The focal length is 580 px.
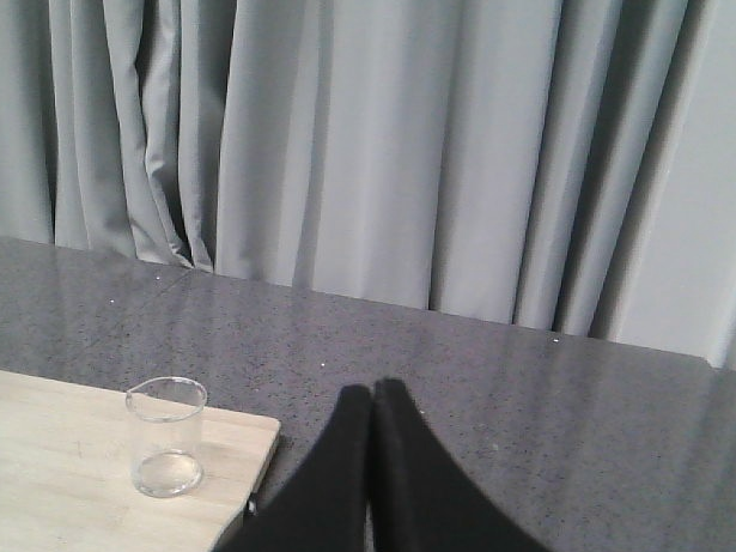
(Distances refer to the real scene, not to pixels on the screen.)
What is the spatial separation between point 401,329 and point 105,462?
372 mm

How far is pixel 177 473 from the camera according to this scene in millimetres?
400

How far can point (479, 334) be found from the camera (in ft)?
2.350

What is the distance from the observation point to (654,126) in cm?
67.7

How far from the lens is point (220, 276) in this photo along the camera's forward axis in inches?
31.17

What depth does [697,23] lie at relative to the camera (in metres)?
0.625

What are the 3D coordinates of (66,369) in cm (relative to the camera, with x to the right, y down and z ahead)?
(-27.1, 8.4, 53.7)

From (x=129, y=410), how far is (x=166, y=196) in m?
0.445

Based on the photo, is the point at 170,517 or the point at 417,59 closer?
the point at 170,517

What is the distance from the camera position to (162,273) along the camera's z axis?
771 millimetres

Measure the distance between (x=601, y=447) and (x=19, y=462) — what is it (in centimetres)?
45.6

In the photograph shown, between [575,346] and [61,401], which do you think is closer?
[61,401]

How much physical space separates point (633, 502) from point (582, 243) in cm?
35.3

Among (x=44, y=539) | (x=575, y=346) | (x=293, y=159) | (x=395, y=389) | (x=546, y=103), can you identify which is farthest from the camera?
(x=293, y=159)

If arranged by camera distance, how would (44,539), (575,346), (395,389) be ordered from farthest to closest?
(575,346) → (44,539) → (395,389)

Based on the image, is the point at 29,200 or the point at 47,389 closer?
the point at 47,389

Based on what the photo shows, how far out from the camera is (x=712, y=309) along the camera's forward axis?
0.710 metres

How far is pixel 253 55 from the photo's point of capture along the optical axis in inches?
27.33

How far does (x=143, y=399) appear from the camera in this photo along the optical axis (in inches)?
15.53

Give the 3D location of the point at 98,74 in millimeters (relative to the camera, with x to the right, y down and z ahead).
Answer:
(-330, -247, 727)

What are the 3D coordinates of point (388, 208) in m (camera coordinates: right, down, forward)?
(0.026, -0.084, 0.731)

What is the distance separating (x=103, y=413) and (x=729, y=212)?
673 mm

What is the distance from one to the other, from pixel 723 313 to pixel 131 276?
2.402 feet
